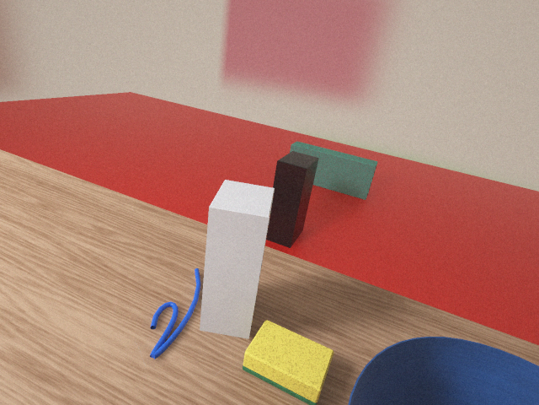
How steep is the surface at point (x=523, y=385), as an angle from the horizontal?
Approx. 78°.
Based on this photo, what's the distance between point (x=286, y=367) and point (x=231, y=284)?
Approx. 11 centimeters.
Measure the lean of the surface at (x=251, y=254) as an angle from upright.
Approx. 0°.
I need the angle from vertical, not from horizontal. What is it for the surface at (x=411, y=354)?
Approx. 10°.
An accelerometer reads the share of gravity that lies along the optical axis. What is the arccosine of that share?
Approx. 65°.
